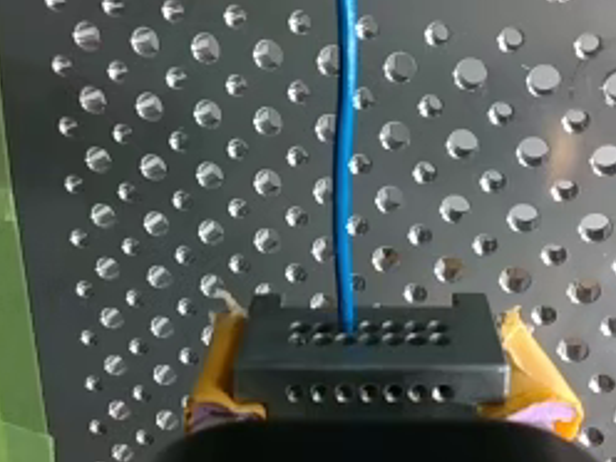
From where this photo was taken, how far away is the spot at 145,115? Give it in centimeters.
24.3 centimeters.
how far between the spot at 378,1 and the spot at 60,177
Give it in centimeters.
12.6 centimeters.
Distance from the spot at 145,115 to the spot at 6,267? Give it in centimeters.
8.8 centimeters.
How far does the spot at 378,1 lie from the point of view of this shot? Give it in centimeters.
20.7 centimeters.
Compute the norm of the vector from the spot at 16,279 to the spot at 597,26. Give it in centimeters.
21.8 centimeters.
